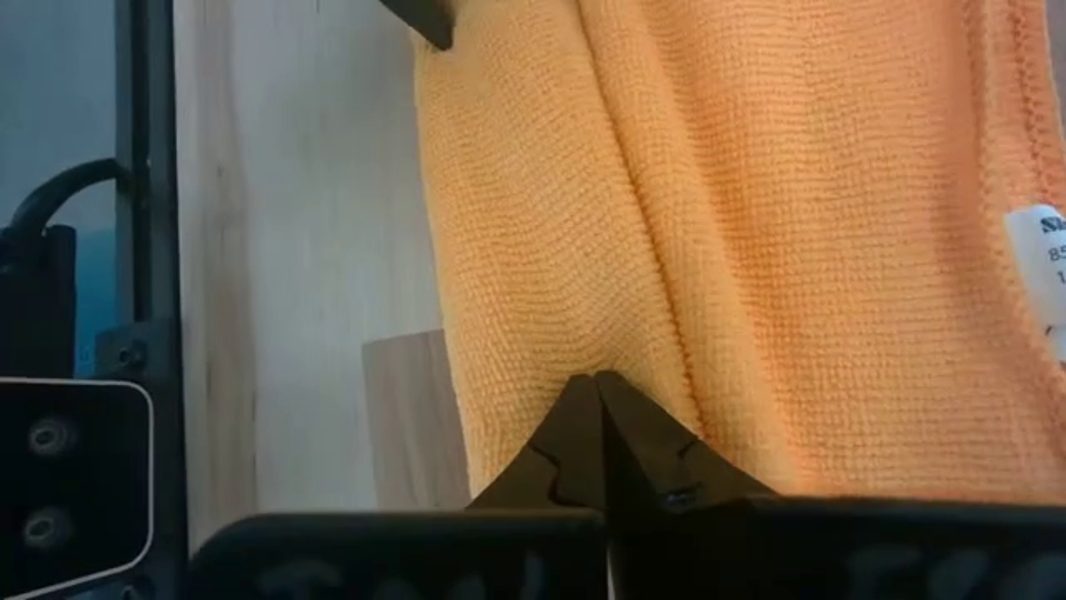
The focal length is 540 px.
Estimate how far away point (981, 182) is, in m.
0.102
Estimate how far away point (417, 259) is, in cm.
13.2
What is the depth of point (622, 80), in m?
0.119
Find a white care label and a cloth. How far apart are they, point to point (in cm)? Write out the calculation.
White care label: pixel (1035, 224), depth ≈ 9.8 cm
Cloth: pixel (730, 172), depth ≈ 11.2 cm
Gap across the image ≈ 5.3 cm
Depth gap = 11.2 - 9.8 = 1.4 cm
Distance = sqrt(gap across the image^2 + depth gap^2) = sqrt(5.3^2 + 1.4^2) = 5.5 cm
